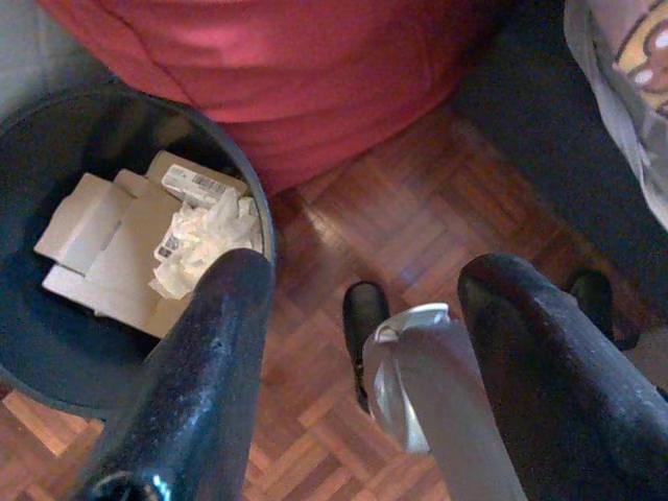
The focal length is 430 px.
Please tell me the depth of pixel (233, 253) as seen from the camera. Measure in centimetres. about 9.6 centimetres
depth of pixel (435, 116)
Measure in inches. about 25.2 inches
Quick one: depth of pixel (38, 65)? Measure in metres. about 0.363 metres
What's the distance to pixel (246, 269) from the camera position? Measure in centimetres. about 8.9 centimetres
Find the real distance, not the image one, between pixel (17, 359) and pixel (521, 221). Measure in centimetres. about 64.9 centimetres
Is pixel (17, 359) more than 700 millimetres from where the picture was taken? no
